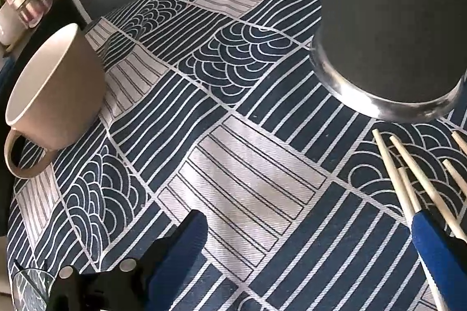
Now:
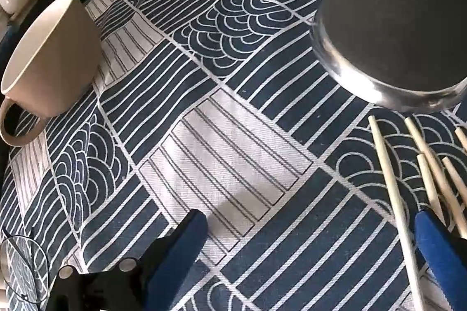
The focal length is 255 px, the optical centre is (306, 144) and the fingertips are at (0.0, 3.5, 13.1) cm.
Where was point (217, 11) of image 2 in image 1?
[218, 41]
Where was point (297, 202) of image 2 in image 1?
[316, 215]
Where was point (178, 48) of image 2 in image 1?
[184, 78]
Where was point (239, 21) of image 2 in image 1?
[241, 50]
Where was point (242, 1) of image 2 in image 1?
[241, 30]
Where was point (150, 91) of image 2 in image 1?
[161, 121]
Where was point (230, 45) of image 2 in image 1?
[235, 74]
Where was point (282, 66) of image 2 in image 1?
[288, 91]
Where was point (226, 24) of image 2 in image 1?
[229, 54]
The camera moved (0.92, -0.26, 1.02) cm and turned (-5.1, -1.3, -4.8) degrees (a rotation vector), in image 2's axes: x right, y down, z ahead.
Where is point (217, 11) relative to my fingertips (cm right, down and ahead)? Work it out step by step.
In image 1: (218, 41)
Lens distortion: too large to triangulate
Estimated depth ≈ 16.5 cm
Right of the camera ≈ -6.8 cm
Down from the camera ≈ -10.1 cm
Offset = (right, down, depth) - fingertips = (-6.8, -10.1, 16.5) - (0.0, 3.5, 13.1) = (-6.8, -13.6, 3.4) cm
Would closing now pinch that exact spot? no
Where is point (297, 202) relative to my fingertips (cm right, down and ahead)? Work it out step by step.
In image 1: (316, 215)
Lens distortion: small
Corrected for the turn = (316, 215) rotated by (5.1, 1.3, 4.8) degrees = (317, 192)
Shift in x = 317 - 297 = 20 px
Pixels from centre = 317 - 306 = 11 px
Depth = (focal length × move right - pixels from centre × move ahead) / shift = (255 × 0.92 - 11 × 1.02) / 20 = (234.6 - 11.22) / 20 = 223.38 / 20 = 11.2 cm
Right of the camera = (x - centre x) × depth / focal length = (297 - 306) × 11.2 / 255 = -0.4 cm
Down from the camera = (y - centre y) × depth / focal length = (202 - 144) × 11.2 / 255 = 2.5 cm
Offset = (right, down, depth) - fingertips = (-0.4, 2.5, 11.2) - (0.0, 3.5, 13.1) = (-0.4, -1.0, -1.9) cm
Would closing now pinch that exact spot? maybe
